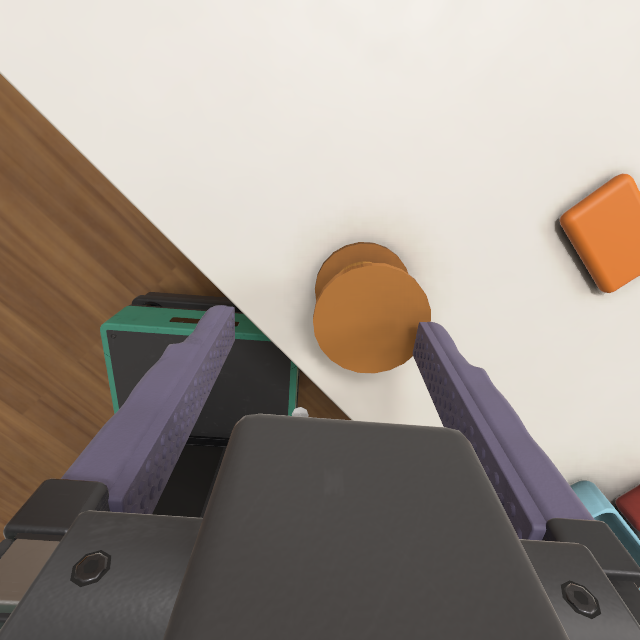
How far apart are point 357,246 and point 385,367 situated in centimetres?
6.9

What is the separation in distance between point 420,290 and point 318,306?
0.05 metres

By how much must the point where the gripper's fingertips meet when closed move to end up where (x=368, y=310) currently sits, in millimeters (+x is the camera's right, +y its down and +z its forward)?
(20, -9, 8)

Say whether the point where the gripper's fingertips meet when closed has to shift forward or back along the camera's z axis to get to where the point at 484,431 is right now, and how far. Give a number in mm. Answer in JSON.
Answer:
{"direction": "back", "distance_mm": 68}

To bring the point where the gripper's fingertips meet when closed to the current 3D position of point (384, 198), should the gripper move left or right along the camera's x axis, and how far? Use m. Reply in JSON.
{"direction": "right", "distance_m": 0.032}

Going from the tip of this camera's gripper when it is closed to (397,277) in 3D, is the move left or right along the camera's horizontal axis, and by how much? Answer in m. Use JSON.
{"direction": "right", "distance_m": 0.032}

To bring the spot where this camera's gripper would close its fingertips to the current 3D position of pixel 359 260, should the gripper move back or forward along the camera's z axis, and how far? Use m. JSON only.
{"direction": "forward", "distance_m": 0.044}

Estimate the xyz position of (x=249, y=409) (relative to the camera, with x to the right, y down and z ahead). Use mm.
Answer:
(-153, 194, 819)

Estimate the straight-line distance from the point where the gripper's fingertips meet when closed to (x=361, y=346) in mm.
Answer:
25

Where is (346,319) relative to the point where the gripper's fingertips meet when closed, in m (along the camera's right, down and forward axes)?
(0.010, -0.005, 0.010)

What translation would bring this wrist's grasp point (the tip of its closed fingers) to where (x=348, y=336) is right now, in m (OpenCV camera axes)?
(0.011, 0.003, 0.013)

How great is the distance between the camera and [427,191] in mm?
202

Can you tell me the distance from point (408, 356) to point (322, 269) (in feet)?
0.23

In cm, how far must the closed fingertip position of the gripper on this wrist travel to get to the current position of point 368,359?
3.2

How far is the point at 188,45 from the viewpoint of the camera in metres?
0.18

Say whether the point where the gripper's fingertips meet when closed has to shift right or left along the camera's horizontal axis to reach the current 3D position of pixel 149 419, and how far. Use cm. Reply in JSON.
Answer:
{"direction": "left", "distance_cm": 4.5}

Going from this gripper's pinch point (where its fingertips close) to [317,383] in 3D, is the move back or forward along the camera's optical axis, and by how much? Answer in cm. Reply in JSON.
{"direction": "forward", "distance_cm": 8.3}

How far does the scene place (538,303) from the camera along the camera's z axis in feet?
0.75

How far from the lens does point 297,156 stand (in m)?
0.20

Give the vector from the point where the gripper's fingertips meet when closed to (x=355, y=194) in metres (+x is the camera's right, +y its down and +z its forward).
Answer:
(0.017, -0.073, 0.035)
